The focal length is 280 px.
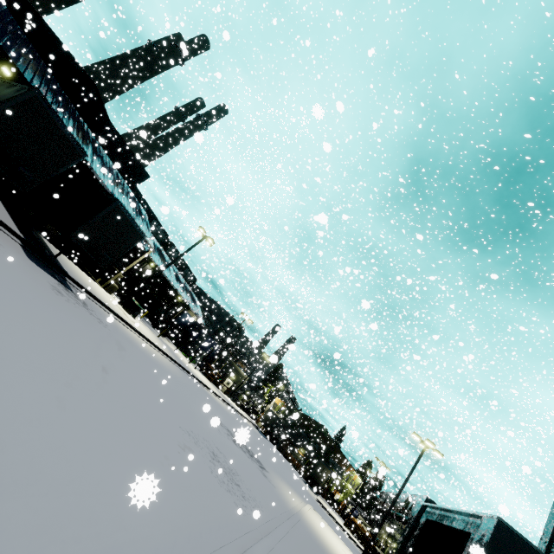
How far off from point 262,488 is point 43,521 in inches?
576

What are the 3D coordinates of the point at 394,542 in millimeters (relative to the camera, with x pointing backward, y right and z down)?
(-41750, 17679, 39989)

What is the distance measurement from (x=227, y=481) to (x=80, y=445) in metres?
7.65

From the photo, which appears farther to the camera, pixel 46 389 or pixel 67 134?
pixel 67 134

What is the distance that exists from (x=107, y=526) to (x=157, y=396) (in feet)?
27.9

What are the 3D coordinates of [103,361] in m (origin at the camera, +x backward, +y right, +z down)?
(-9.67, -6.06, 2.95)

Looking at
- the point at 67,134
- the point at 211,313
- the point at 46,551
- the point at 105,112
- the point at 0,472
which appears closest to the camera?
the point at 46,551

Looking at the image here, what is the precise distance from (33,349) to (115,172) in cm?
2480

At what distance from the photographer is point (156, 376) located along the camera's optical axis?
590 inches

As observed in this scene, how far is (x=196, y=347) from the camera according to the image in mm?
48219

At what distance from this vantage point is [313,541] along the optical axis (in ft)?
45.0

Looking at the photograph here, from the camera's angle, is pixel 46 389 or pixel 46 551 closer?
pixel 46 551

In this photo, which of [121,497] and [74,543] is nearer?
[74,543]

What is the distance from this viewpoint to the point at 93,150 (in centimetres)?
2256

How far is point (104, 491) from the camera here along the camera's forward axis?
4562mm

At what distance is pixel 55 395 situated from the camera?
5.59 m

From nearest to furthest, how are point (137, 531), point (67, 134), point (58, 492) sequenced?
point (58, 492) → point (137, 531) → point (67, 134)

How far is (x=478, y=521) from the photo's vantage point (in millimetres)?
8852

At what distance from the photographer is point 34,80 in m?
16.9

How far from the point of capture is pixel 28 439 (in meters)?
4.08

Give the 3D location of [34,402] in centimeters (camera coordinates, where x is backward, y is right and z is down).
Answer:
(-485, -425, 220)

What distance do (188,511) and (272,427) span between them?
49.6 m

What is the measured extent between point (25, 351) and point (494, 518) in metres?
12.7
